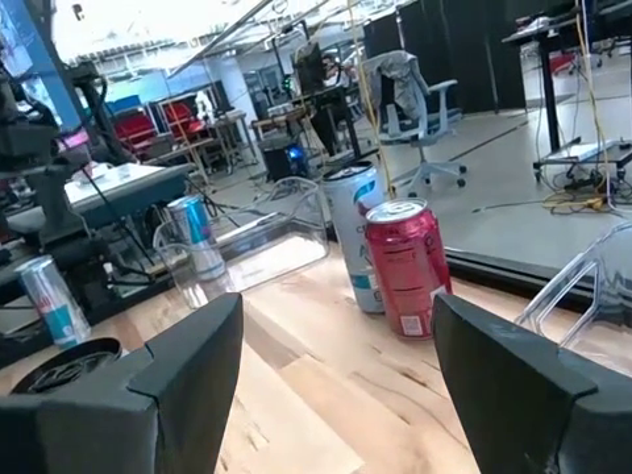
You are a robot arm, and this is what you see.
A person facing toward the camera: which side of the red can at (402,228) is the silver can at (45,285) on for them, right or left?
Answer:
Right.
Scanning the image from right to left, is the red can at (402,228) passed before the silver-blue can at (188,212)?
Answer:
Yes.
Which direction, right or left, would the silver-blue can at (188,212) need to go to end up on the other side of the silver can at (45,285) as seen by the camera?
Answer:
Left.
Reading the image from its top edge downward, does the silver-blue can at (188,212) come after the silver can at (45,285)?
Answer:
No.
